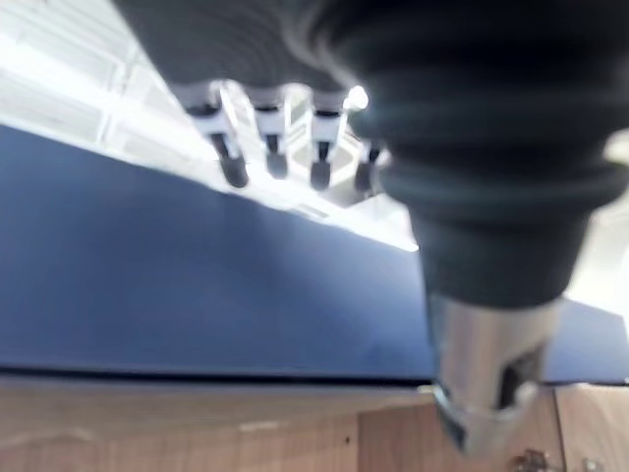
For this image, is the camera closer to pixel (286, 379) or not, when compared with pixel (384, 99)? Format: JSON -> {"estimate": false}
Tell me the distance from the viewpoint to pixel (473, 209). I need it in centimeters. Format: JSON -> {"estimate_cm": 5.2}
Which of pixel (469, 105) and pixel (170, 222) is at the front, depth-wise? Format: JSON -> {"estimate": "pixel (469, 105)"}
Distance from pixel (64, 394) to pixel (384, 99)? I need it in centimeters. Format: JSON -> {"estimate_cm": 8.5}
